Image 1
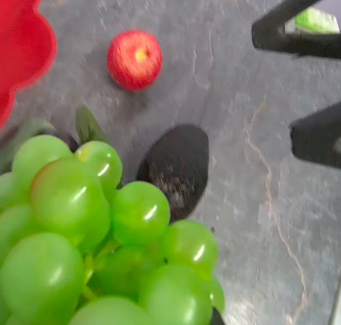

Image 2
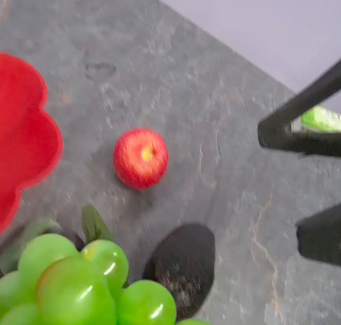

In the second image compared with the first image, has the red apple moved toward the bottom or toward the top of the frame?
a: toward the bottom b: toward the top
a
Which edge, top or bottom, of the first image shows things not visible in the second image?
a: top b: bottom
b
